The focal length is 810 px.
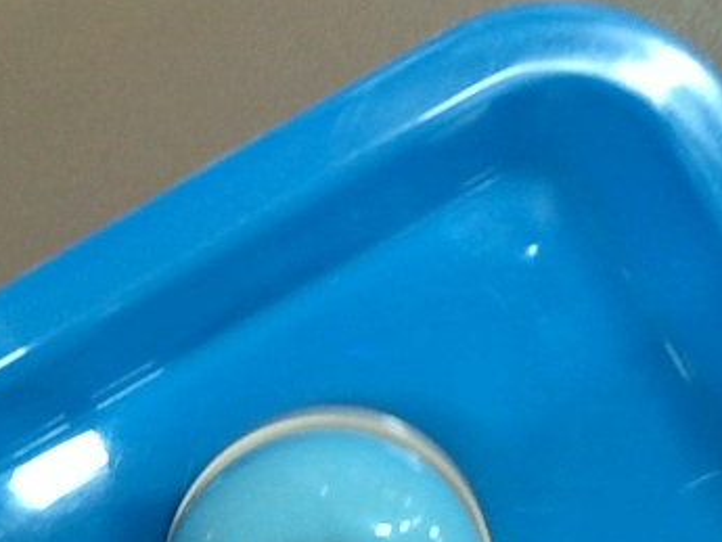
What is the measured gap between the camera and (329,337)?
16.6 cm

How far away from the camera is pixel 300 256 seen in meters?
0.155

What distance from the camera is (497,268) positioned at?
16.5 centimetres

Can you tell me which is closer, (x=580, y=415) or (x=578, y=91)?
(x=578, y=91)

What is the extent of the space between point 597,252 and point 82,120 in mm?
111

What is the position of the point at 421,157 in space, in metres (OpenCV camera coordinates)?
(0.011, -0.020, 0.145)

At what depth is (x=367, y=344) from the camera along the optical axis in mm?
166

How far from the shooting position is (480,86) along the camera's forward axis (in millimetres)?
138

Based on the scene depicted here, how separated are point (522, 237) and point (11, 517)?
0.120 meters

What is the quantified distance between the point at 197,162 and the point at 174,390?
1.90 inches

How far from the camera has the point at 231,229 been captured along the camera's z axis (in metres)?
0.138

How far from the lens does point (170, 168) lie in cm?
17.3

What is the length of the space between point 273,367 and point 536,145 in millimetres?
68

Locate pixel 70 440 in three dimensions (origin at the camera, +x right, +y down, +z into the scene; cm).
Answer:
(-6.0, 3.5, 16.5)

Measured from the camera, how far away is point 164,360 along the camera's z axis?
16.4 cm

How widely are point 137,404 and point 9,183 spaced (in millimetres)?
55

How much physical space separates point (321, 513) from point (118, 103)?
98 millimetres

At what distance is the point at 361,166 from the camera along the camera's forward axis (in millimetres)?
139

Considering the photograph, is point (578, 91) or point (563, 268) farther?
point (563, 268)

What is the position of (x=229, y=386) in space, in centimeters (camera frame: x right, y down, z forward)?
(-2.7, 2.4, 16.6)
